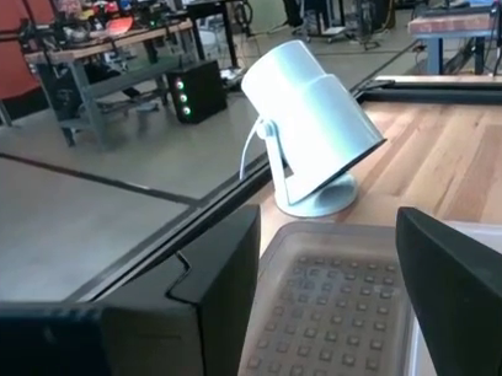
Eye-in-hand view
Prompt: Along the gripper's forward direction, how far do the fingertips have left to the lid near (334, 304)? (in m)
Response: 0.176

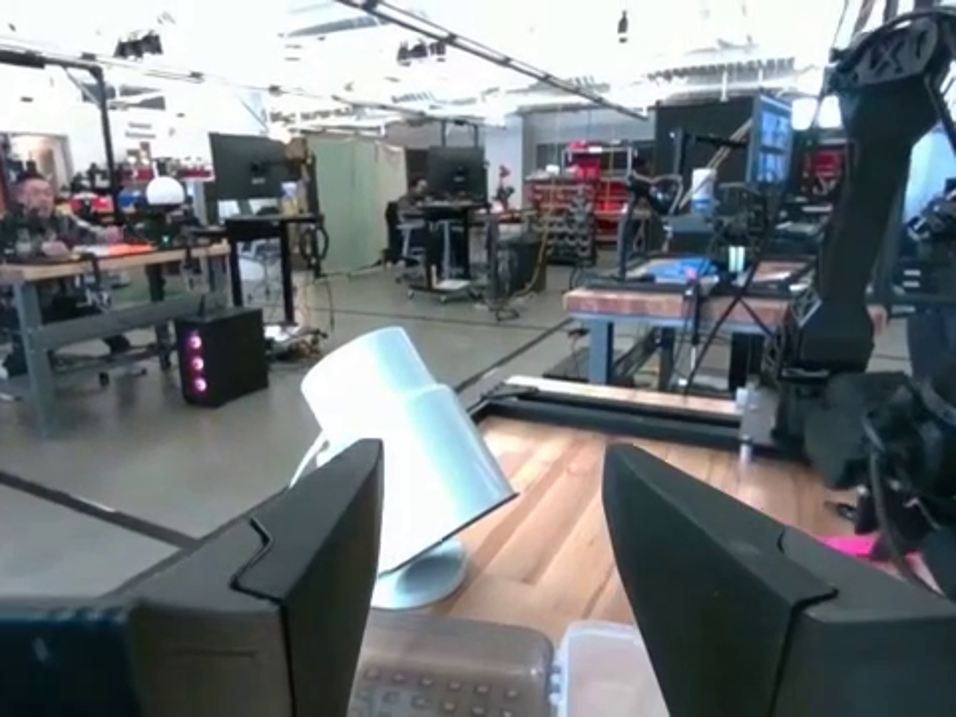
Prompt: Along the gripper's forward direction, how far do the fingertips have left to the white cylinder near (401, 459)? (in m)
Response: 0.286

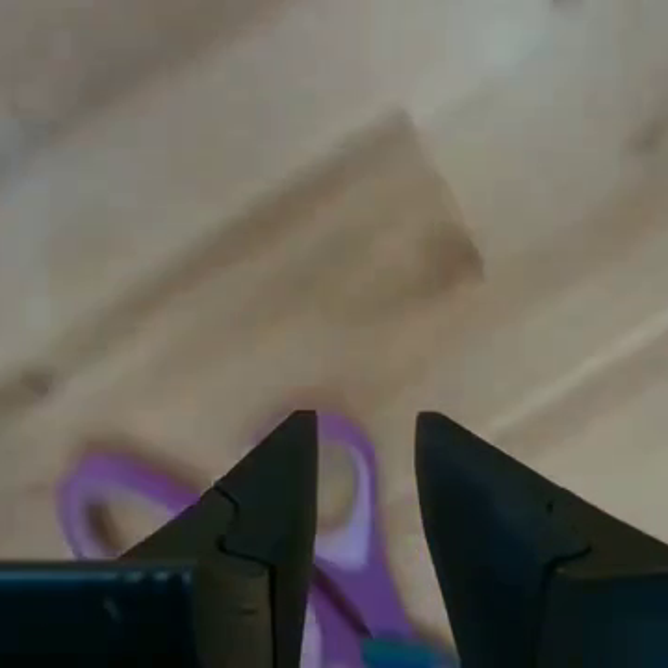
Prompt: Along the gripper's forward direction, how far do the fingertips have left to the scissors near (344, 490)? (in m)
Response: 0.042

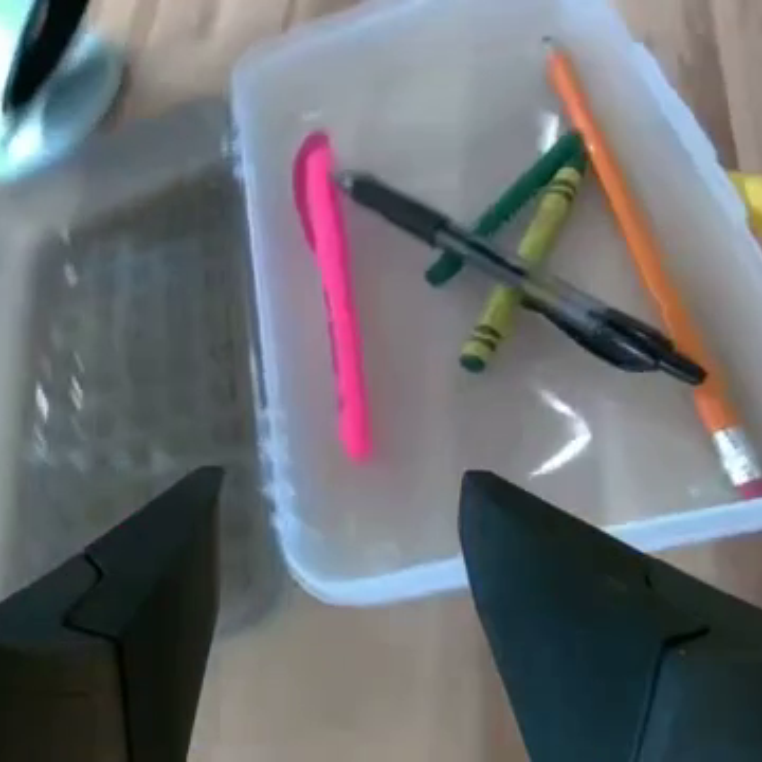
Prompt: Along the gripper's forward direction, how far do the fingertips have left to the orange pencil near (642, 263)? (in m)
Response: 0.114

